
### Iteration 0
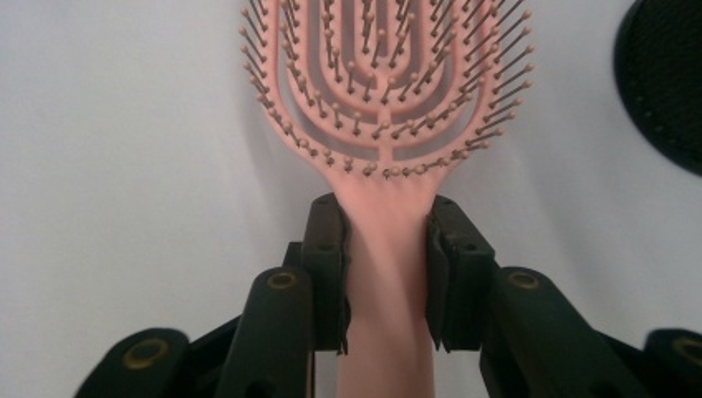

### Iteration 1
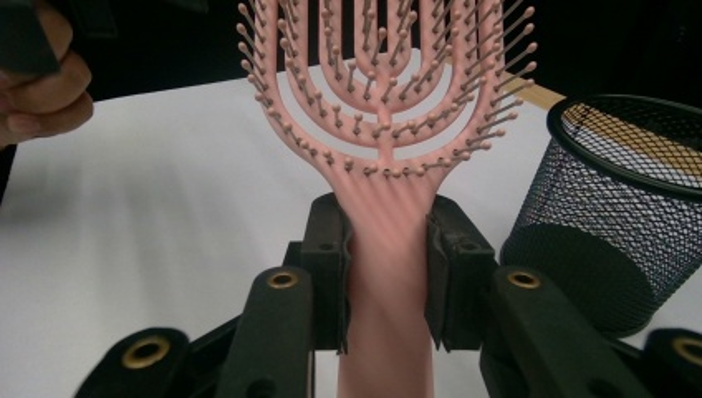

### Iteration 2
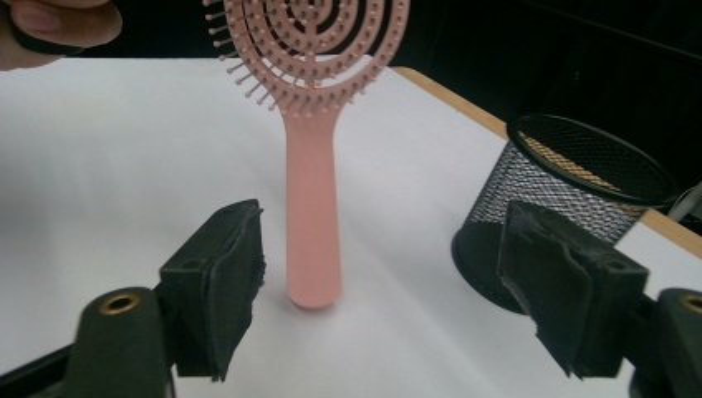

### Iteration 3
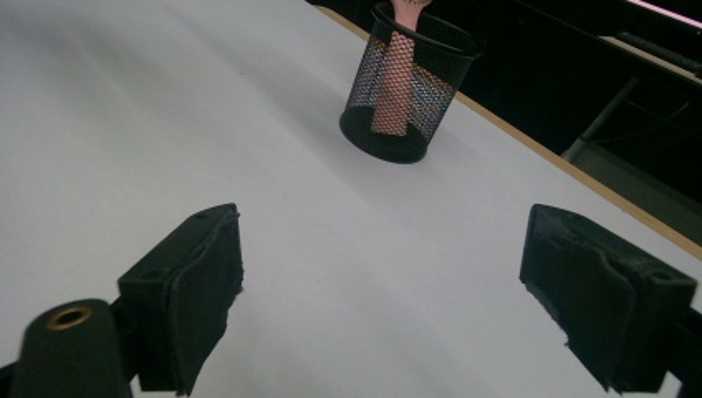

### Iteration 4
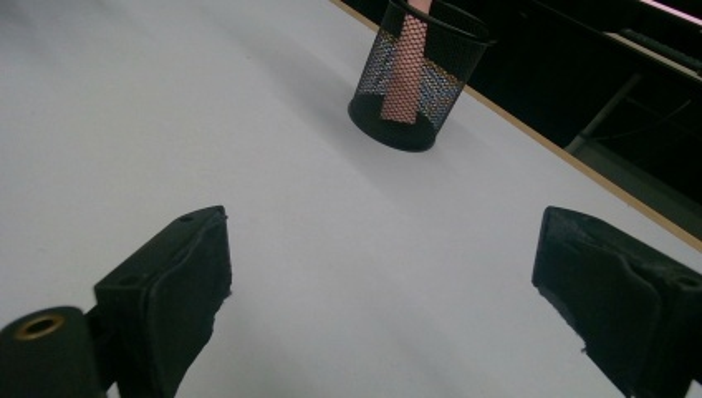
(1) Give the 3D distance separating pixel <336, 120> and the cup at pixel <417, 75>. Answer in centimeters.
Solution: 7.3 centimetres
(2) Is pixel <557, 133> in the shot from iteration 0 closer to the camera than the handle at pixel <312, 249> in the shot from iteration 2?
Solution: yes
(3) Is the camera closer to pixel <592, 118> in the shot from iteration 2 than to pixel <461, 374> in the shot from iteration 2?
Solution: no
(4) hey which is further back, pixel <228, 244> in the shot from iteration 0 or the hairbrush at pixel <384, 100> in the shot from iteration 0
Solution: pixel <228, 244> in the shot from iteration 0
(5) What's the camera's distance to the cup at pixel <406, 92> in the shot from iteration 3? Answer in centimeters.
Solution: 26.3 centimetres
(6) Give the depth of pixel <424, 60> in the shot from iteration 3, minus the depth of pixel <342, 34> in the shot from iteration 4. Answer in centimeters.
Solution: -21.4 centimetres
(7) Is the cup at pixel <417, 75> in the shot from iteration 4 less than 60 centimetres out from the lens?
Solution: yes
